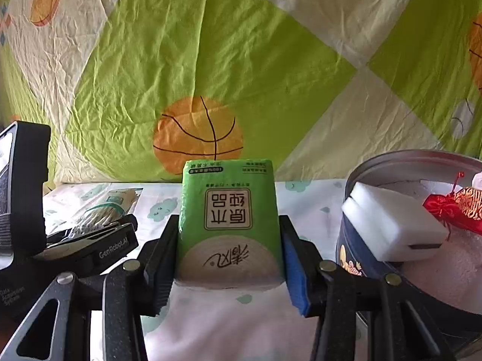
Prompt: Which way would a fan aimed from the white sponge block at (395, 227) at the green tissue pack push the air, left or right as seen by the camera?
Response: Left

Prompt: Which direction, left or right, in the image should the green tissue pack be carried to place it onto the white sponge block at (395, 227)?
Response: Right

